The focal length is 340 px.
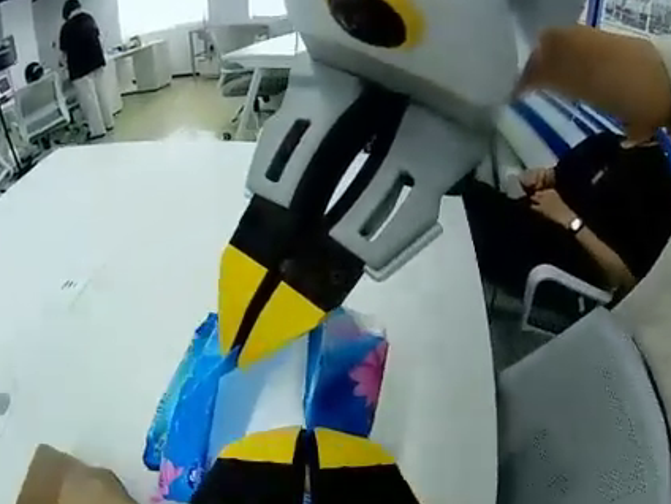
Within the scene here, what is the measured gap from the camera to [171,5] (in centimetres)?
314.2

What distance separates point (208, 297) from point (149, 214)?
0.238m

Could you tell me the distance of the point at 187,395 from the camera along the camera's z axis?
0.410 ft

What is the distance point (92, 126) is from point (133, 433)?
131.20 inches

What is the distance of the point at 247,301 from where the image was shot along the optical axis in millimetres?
123

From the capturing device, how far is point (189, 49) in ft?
11.774

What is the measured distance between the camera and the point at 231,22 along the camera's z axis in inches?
133.37

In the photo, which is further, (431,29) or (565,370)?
(565,370)

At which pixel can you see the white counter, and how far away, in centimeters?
(86, 289), 38.5 centimeters

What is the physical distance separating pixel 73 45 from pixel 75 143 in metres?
1.025

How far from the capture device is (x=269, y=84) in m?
2.072

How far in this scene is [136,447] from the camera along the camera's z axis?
0.247 m

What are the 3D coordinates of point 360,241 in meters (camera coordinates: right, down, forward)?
(0.008, -0.003, 0.113)

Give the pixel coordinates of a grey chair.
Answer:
(586, 471)

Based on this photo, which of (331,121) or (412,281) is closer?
(331,121)

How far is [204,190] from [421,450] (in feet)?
1.769

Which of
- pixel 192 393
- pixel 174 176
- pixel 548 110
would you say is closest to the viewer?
pixel 192 393

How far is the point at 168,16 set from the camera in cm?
324.1

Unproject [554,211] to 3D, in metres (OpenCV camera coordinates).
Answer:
(0.621, -0.122, 0.793)
